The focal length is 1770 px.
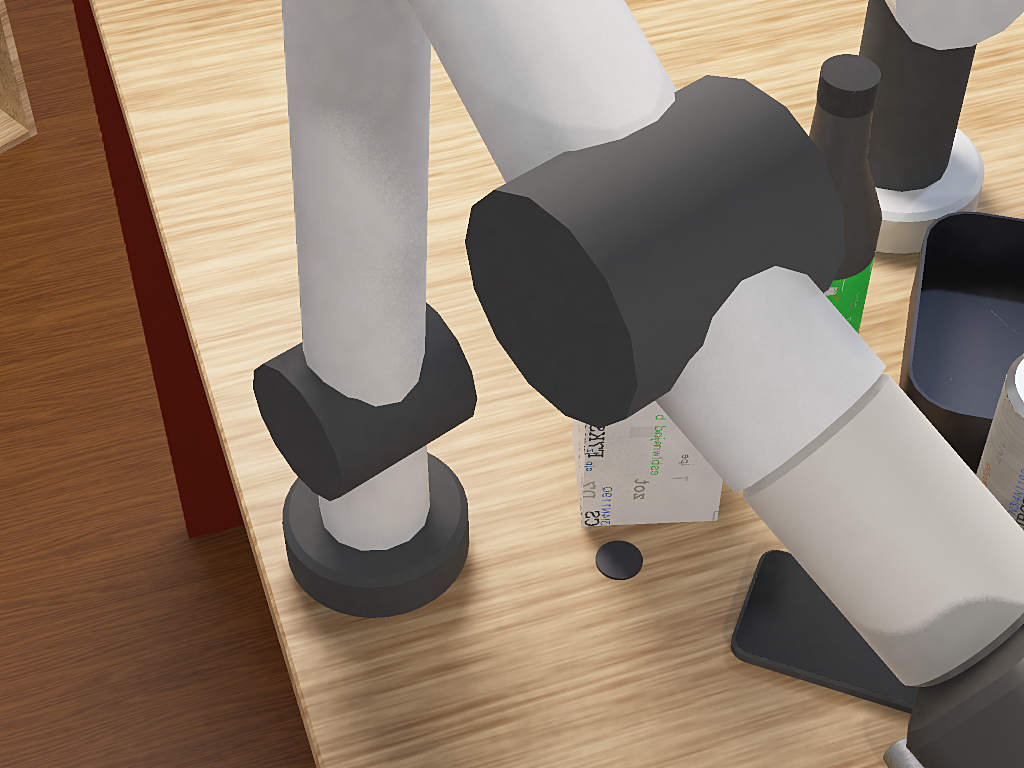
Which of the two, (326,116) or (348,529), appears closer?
(326,116)

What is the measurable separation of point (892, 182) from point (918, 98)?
68 millimetres

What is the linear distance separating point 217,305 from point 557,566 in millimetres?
289

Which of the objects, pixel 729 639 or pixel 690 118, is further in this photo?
pixel 729 639

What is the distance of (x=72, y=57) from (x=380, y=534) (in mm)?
1800

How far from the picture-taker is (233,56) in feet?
4.175

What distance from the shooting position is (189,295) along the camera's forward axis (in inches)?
43.60

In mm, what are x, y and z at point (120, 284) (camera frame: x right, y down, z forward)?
(-492, -125, 2226)

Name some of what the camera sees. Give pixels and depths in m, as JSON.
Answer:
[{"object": "coin", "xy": [619, 560], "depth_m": 0.966}]

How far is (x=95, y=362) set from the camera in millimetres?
2135

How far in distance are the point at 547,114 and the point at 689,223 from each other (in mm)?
58

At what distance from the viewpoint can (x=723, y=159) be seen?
1.633ft

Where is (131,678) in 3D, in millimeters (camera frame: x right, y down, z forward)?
(-393, 304, 1832)

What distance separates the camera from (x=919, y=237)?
1.119 m

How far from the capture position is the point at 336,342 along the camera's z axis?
31.91 inches

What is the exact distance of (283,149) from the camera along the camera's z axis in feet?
3.946

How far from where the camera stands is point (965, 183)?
3.698ft

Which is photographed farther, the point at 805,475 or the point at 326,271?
the point at 326,271
